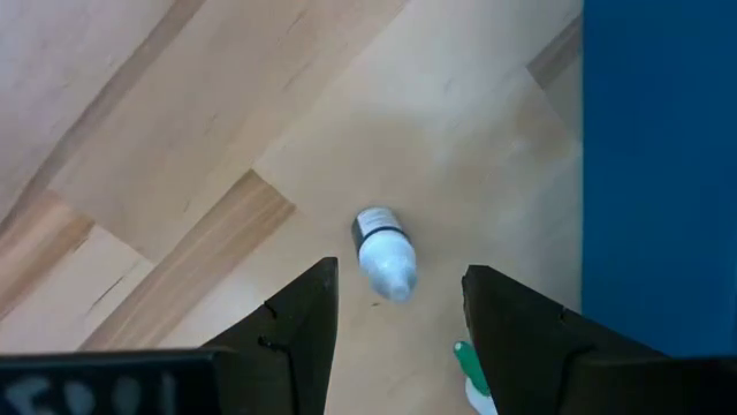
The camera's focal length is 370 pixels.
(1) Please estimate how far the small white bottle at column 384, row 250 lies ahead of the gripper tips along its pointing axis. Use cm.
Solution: That'd be 1.6 cm.
